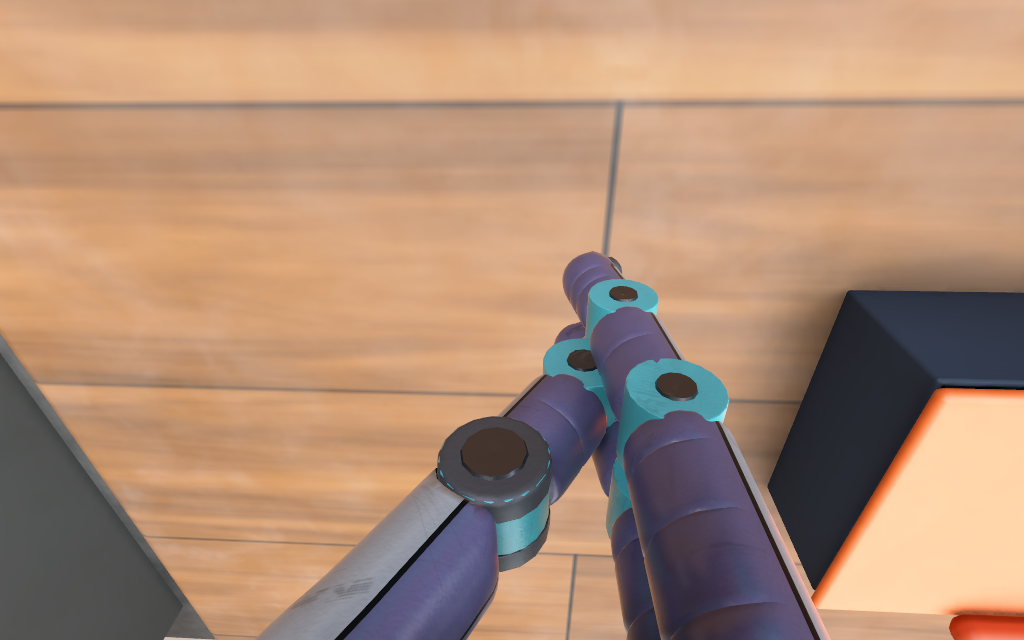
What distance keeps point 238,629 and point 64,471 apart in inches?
67.98

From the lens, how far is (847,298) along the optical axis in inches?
8.43

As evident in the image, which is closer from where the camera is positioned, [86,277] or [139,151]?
[139,151]

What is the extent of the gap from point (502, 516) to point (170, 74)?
203 mm

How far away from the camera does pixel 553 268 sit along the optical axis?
0.711 feet

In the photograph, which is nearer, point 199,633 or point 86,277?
point 86,277

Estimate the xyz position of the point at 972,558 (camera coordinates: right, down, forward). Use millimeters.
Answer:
(186, 97, 203)

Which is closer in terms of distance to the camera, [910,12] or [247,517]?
[910,12]

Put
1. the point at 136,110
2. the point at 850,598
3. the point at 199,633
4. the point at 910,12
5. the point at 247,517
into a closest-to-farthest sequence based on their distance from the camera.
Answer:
1. the point at 910,12
2. the point at 136,110
3. the point at 850,598
4. the point at 247,517
5. the point at 199,633

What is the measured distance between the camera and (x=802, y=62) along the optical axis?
0.554 ft

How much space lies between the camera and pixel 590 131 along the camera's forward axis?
0.185m

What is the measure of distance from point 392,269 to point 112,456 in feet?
0.756

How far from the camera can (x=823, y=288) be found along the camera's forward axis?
215 mm

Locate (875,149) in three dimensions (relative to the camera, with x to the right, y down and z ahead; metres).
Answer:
(0.133, -0.062, 0.183)

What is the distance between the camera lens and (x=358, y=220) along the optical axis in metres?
0.209

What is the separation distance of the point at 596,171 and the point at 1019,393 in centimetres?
15.5

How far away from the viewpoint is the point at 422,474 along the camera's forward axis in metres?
0.297

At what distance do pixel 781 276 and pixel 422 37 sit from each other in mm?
170

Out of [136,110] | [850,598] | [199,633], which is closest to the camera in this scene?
[136,110]

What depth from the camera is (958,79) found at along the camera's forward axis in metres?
0.169

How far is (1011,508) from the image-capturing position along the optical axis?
0.609ft

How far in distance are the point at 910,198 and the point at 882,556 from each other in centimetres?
14.4

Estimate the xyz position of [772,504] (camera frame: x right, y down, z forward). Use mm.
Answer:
(153, 108, 295)
